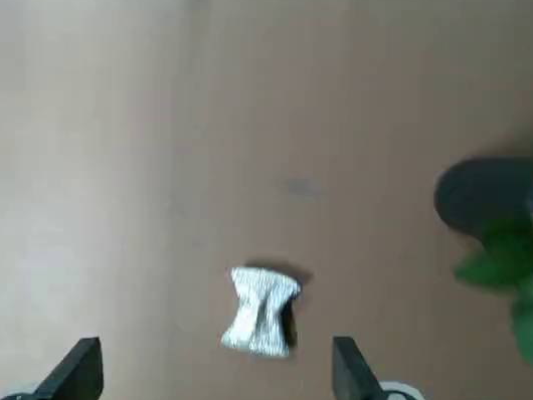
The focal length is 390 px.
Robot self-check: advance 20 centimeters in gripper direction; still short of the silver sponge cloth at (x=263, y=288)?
Yes.
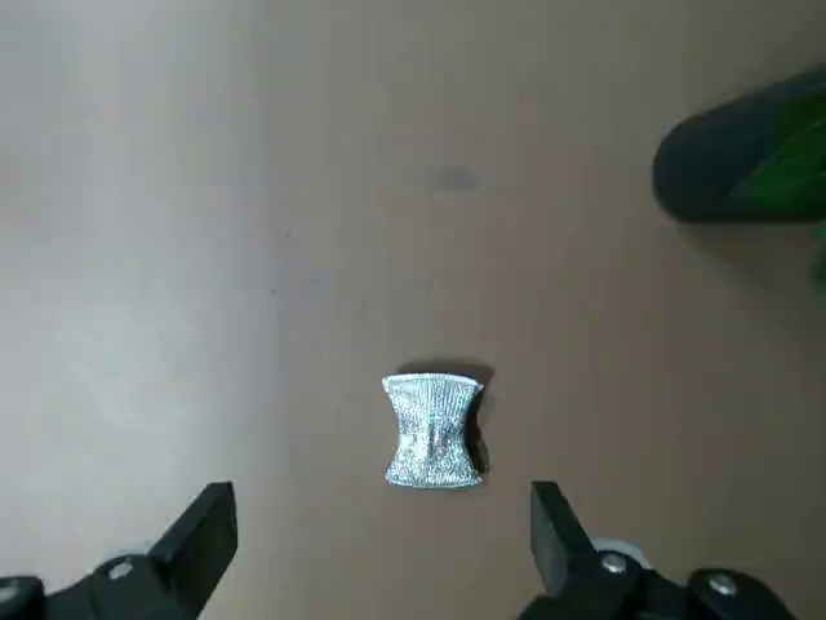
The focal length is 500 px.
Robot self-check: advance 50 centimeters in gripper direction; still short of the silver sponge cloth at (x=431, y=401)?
No.
